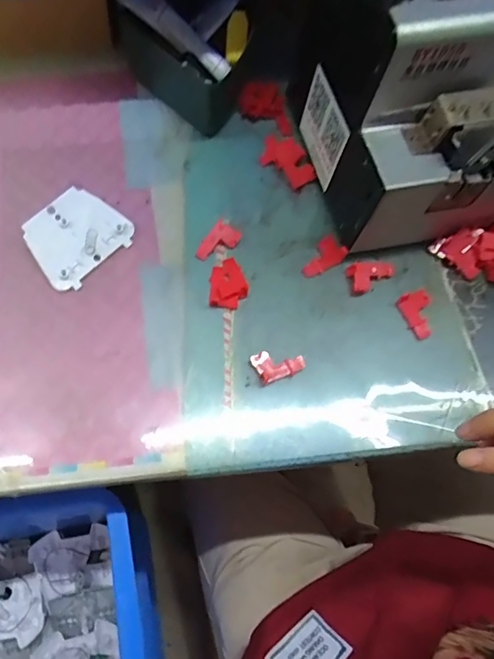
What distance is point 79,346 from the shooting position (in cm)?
35.6

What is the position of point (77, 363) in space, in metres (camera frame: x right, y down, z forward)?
(-0.133, 0.027, 0.349)

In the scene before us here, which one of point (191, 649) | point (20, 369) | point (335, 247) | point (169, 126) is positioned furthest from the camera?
point (191, 649)

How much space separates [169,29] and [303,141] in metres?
0.154

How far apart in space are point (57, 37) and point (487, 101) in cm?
37.9

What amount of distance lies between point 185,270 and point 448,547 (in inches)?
14.05

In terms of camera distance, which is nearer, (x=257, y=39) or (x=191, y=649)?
(x=257, y=39)

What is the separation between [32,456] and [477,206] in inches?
14.86

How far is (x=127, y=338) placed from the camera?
36.2cm

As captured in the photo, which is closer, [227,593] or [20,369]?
[20,369]

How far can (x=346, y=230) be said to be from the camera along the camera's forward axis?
0.404 meters

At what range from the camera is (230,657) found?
16.59 inches

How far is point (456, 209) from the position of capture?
1.296 ft

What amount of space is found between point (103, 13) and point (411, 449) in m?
0.466

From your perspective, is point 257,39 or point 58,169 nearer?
point 58,169

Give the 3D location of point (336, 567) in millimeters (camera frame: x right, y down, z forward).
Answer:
(83, 230, 454)

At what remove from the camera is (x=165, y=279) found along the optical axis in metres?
0.383

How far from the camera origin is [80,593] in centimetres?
48.6

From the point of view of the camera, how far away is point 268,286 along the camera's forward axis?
39.5 cm

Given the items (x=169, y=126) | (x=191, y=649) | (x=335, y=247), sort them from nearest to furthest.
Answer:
(x=335, y=247), (x=169, y=126), (x=191, y=649)

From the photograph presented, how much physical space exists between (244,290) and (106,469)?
6.85 inches

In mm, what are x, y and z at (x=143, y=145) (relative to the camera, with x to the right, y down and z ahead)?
(-98, -166, 438)

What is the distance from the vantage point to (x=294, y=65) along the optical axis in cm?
45.5
